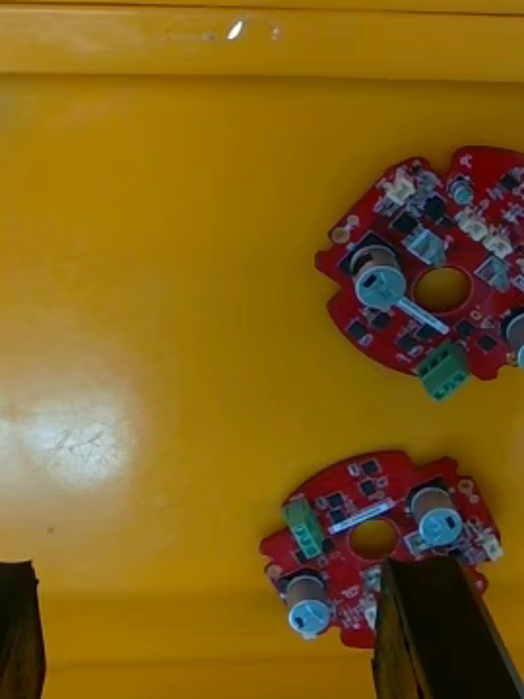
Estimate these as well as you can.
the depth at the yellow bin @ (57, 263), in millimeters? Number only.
253
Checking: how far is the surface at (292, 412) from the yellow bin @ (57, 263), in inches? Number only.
4.1
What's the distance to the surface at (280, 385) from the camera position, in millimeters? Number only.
288
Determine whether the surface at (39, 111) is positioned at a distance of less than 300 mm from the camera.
yes
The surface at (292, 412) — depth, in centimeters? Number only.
29.5
